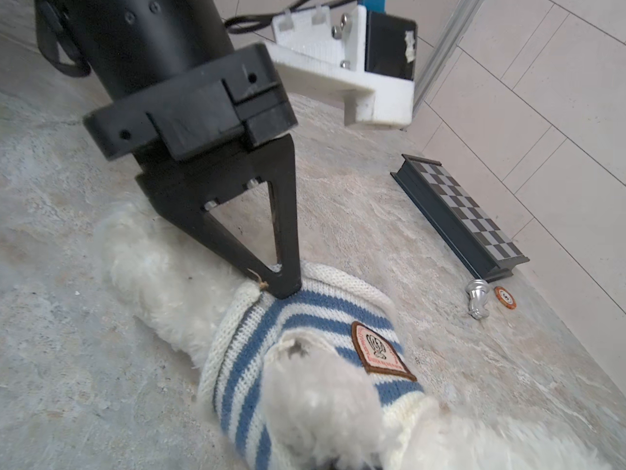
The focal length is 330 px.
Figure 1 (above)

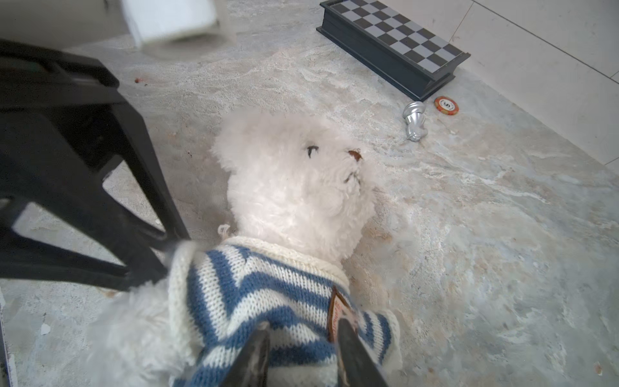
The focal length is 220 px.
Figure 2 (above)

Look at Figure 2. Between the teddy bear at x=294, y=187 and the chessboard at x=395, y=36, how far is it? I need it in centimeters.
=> 38.9 centimetres
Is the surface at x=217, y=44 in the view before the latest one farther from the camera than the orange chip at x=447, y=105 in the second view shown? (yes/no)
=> no
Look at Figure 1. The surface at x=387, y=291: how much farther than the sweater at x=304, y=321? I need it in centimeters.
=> 19.5 centimetres
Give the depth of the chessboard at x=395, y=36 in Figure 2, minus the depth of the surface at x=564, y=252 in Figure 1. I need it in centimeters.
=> -16.6 centimetres
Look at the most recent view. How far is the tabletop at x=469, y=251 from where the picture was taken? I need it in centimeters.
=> 24.7 centimetres
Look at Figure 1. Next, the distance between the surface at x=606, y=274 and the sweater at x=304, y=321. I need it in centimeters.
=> 58.7 centimetres
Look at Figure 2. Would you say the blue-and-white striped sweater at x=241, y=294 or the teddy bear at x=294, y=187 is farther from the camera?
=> the teddy bear
